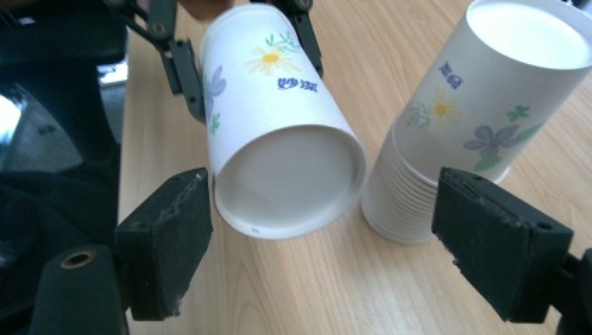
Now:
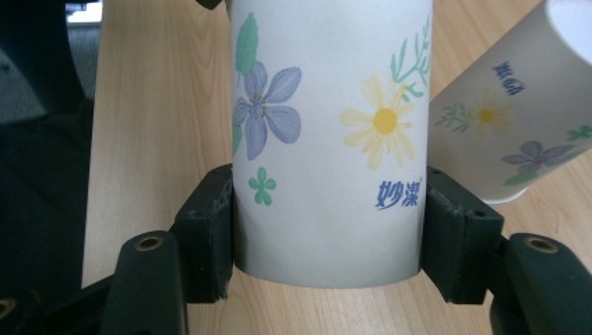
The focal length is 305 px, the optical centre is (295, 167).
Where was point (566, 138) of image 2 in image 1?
[508, 120]
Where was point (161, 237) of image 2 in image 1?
on the gripper
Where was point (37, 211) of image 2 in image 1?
[76, 243]
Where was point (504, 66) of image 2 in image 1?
[446, 66]
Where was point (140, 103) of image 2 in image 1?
[160, 141]
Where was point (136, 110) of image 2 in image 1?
[156, 147]
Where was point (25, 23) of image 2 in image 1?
[67, 86]
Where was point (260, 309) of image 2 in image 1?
[274, 316]
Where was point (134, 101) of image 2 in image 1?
[155, 139]
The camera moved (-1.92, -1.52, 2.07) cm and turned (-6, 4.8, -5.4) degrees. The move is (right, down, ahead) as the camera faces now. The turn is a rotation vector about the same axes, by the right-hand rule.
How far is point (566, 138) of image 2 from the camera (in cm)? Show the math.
Same point in image 1: (508, 120)
Lens distortion: small
Corrected for the turn = (508, 120) rotated by (6, -4.8, 5.4) degrees = (480, 109)
Disparity in x = 480 - 566 = -86 px
Pixels from centre = 480 - 295 = 185 px
Depth = (focal length * move right - pixels from centre * move ahead) / disparity = (305 * (-1.92) - 185 * 2.07) / (-86) = (-585.6 - 382.95) / (-86) = -968.55 / (-86) = 11.3 cm
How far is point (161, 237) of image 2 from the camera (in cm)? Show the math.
Same point in image 1: it moves with the camera, so can't triangulate
Depth by eye ≈ 6.8 cm
